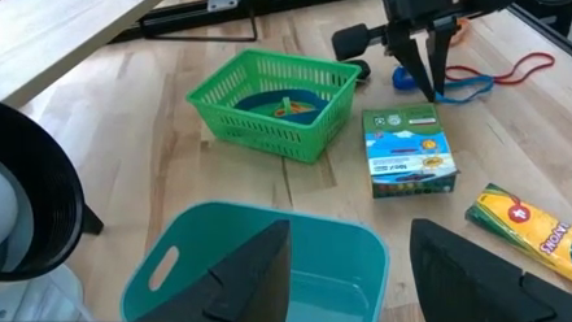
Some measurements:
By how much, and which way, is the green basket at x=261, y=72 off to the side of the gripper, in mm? 75 mm left, more or less.
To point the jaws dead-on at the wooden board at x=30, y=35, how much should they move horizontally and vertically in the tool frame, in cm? Shift 27 cm left and 3 cm up.
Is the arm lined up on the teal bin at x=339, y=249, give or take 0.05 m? No
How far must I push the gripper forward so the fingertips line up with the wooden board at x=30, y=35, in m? Something like 0.29 m.
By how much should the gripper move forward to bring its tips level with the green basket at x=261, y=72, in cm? About 40 cm, forward only.
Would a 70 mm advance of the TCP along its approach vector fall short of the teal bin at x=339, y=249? Yes
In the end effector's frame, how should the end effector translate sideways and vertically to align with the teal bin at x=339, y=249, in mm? Shift 6 mm right and 100 mm down.
